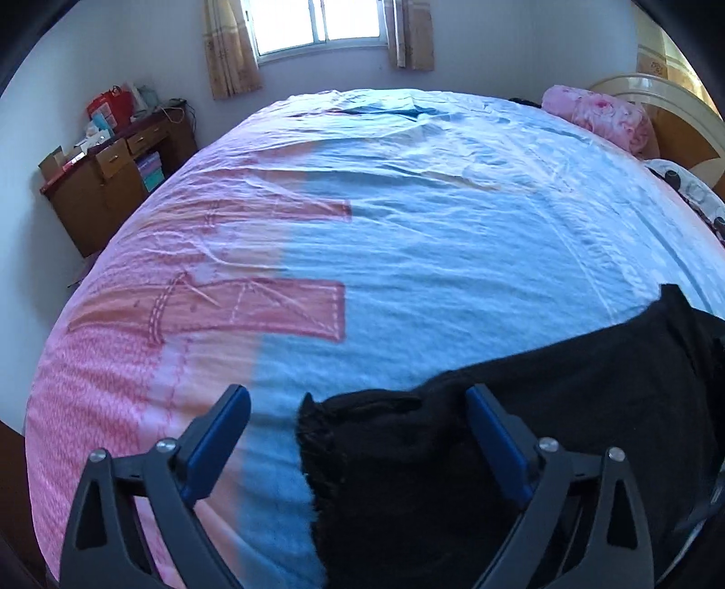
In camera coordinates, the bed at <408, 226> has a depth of 0.225 metres.
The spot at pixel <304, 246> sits 0.208 metres from the camera.
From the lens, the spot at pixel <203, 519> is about 0.093 metres away.
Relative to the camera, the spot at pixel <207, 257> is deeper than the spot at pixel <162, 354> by 0.051 metres.
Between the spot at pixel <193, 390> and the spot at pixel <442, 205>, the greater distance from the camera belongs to the spot at pixel <442, 205>.
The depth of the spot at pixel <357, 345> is 0.153 metres.
